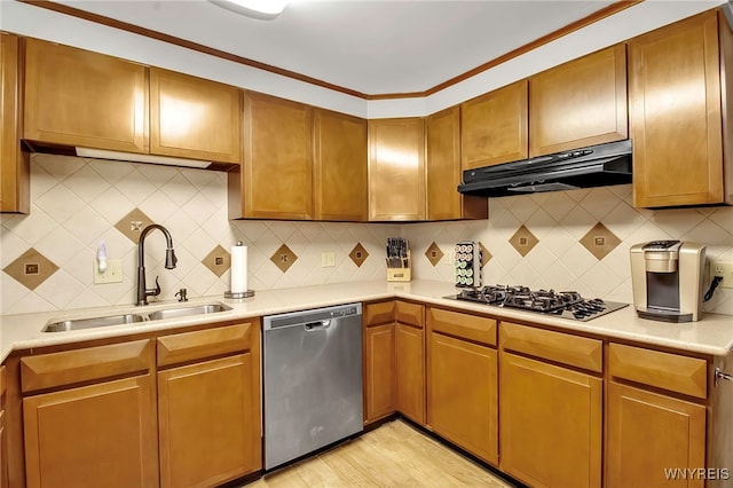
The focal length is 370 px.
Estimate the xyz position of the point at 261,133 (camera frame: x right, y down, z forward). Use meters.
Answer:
(-0.66, -0.70, 2.31)

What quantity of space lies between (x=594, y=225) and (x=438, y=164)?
108cm

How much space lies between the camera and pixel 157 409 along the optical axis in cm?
164

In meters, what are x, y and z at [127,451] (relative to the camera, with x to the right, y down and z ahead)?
(-1.02, 0.89, 1.57)

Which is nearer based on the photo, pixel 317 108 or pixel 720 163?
pixel 720 163

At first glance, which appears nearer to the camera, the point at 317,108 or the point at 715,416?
the point at 715,416

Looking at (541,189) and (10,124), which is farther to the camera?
(541,189)

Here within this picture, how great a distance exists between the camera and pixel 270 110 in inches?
92.3

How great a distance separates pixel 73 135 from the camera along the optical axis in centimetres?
174

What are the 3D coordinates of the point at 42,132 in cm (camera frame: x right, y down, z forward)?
(-148, -51, 167)

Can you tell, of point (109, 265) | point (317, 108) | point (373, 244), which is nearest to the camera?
point (109, 265)

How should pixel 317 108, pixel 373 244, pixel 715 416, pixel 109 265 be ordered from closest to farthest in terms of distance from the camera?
pixel 715 416, pixel 109 265, pixel 317 108, pixel 373 244

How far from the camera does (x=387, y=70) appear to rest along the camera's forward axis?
2.47 meters

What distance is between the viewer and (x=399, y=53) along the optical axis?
224 centimetres

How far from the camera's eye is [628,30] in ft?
5.72

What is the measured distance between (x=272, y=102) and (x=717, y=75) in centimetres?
221

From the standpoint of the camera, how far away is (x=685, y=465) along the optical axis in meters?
1.28

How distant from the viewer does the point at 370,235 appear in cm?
318

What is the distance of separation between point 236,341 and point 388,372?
108 cm

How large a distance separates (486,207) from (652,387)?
152cm

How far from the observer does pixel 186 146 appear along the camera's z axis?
2.03 metres

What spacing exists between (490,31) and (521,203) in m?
1.05

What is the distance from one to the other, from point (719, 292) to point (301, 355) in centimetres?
205
